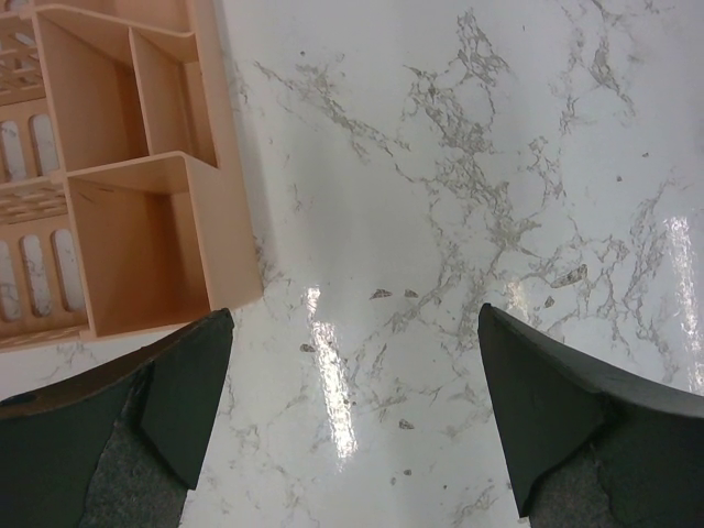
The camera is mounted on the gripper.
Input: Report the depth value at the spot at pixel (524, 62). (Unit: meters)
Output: 0.281 m
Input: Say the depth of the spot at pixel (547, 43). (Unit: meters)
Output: 0.279 m
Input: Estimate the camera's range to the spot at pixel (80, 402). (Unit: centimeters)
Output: 7.3 cm
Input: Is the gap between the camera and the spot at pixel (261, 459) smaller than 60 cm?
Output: yes
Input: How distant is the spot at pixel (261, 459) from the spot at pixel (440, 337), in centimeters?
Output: 15.2 cm
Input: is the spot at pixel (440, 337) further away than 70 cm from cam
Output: no
